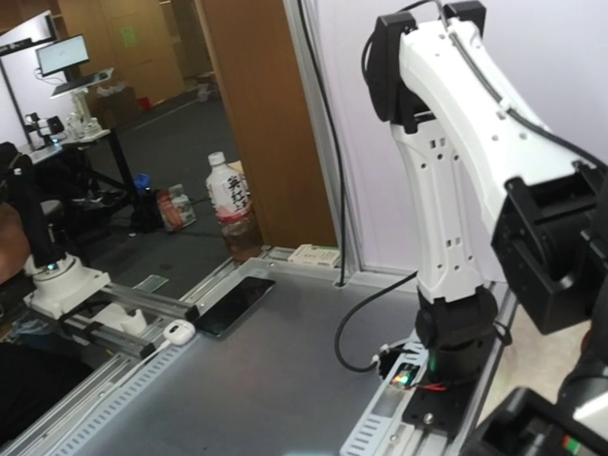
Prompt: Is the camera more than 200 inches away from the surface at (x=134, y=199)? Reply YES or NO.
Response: NO

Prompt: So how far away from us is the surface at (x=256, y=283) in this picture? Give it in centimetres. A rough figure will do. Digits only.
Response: 90

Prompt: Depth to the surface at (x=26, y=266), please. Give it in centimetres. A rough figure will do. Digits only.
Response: 95

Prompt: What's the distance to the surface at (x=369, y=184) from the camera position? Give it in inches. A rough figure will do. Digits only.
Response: 31

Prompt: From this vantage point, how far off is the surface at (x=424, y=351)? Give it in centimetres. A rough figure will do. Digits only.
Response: 66

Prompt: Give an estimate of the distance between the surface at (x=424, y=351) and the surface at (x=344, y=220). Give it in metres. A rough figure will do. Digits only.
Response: 0.25

